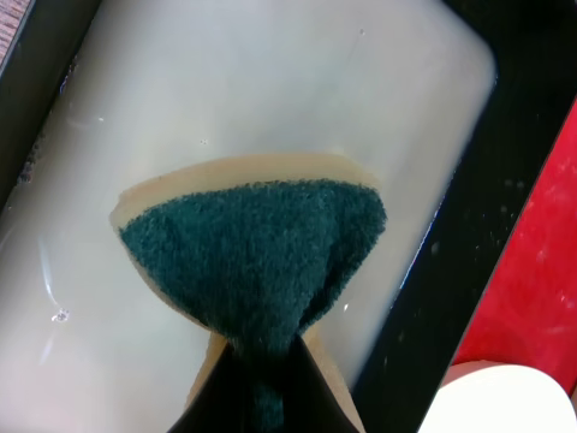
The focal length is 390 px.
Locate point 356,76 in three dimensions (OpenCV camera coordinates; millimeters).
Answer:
(29, -61, 171)

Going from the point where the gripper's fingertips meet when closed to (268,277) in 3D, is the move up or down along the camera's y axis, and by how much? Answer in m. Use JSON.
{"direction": "up", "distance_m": 0.022}

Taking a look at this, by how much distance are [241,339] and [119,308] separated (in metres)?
0.090

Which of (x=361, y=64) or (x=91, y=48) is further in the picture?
(x=361, y=64)

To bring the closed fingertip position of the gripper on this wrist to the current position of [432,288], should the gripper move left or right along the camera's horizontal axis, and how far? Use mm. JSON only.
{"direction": "right", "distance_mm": 73}

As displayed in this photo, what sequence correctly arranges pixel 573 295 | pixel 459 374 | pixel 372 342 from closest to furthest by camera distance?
pixel 372 342 → pixel 459 374 → pixel 573 295

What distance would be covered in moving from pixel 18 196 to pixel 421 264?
17.3 cm

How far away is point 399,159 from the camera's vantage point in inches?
7.34

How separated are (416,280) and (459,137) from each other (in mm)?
74

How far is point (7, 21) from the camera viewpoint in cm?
12.0

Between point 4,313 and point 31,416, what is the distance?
4.3 cm

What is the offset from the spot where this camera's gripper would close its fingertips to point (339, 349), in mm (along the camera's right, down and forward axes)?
(31, 30, 95)

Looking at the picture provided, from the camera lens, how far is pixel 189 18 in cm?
14.0

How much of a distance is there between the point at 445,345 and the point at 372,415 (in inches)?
1.91

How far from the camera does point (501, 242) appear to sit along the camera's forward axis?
0.556 ft

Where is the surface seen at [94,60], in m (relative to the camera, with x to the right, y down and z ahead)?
(-0.067, -0.053, 0.130)

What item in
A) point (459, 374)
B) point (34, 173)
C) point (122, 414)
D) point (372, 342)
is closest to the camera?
point (34, 173)

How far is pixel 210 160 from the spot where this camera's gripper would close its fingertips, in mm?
84

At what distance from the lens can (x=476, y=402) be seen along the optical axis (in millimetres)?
226

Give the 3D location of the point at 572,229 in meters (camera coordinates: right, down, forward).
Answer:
(0.176, 0.008, 0.249)

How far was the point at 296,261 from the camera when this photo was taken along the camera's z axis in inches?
3.07

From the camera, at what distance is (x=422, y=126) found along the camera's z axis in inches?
7.42

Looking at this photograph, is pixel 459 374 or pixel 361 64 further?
pixel 459 374

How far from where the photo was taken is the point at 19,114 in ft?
0.348

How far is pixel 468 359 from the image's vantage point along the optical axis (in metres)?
0.231

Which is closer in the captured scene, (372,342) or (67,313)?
(67,313)

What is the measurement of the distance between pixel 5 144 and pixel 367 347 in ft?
0.562
